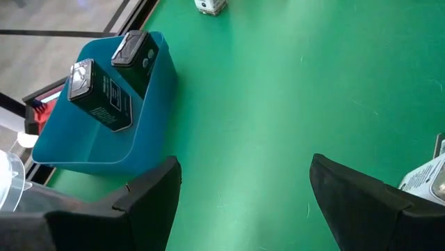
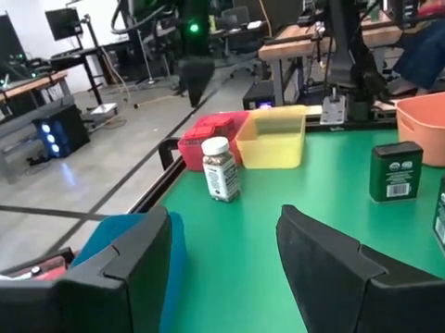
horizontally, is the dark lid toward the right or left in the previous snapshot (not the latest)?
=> Left.
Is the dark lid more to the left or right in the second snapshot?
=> Right.
